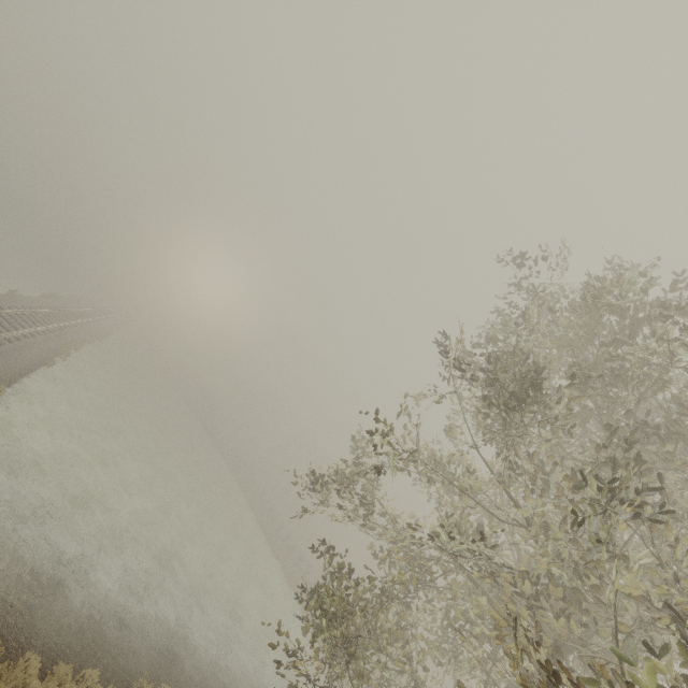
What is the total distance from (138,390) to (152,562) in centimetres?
3138

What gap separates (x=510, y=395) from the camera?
5781mm

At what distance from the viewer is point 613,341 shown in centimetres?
661

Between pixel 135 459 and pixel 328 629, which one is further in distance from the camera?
pixel 135 459

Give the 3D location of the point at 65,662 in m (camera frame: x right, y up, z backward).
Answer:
(-7.24, -8.27, -8.92)

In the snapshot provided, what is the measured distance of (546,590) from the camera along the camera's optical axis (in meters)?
5.93

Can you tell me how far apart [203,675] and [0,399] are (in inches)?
580

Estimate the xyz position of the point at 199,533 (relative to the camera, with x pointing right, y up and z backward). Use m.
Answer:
(-10.00, -13.13, -23.80)

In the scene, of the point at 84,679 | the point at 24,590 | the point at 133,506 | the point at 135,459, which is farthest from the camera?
the point at 135,459

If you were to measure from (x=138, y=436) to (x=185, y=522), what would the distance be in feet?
33.2

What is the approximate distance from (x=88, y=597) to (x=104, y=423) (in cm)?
1723

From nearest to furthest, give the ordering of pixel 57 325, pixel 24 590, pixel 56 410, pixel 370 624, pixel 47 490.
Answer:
pixel 370 624 < pixel 24 590 < pixel 47 490 < pixel 56 410 < pixel 57 325

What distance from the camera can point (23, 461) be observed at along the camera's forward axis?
14.2 metres

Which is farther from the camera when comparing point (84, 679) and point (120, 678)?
point (120, 678)

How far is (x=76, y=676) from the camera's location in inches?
347

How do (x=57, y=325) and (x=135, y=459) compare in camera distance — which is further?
(x=57, y=325)

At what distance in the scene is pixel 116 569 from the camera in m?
13.6

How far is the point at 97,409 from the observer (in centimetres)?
2647

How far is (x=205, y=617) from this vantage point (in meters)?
16.2
